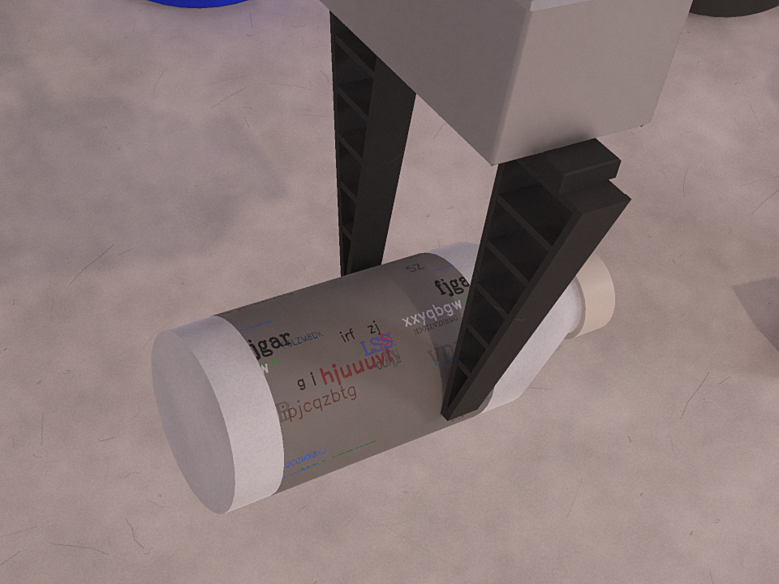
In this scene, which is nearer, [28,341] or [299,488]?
[299,488]

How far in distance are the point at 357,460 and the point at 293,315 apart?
1.91 inches

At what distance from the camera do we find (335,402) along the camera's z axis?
335mm

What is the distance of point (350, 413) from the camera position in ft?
1.110

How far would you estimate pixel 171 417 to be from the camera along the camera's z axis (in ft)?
1.170

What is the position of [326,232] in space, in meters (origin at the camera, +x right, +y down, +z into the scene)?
(-0.031, -0.030, 0.599)

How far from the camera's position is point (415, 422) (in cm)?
35.6

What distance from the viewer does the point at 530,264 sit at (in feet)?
1.008

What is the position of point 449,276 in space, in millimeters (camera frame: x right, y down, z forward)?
(18, -5, 365)

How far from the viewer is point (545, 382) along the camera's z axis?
546mm

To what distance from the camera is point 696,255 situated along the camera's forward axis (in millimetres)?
597

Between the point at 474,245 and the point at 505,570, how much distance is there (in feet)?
0.547

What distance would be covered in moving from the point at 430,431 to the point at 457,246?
0.195ft

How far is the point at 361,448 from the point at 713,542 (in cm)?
21.4

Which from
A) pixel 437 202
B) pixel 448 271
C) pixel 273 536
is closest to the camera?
pixel 448 271

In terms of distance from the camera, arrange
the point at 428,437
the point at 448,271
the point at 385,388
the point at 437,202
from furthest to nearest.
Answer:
the point at 437,202 > the point at 428,437 > the point at 448,271 > the point at 385,388

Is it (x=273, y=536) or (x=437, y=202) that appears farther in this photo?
(x=437, y=202)

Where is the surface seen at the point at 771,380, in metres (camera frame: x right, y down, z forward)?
(0.175, 0.040, 0.550)

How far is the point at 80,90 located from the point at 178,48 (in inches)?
2.43

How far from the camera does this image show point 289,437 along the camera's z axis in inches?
12.95

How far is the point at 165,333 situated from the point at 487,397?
0.328 ft

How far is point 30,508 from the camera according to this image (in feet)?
1.632

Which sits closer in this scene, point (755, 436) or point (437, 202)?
point (755, 436)
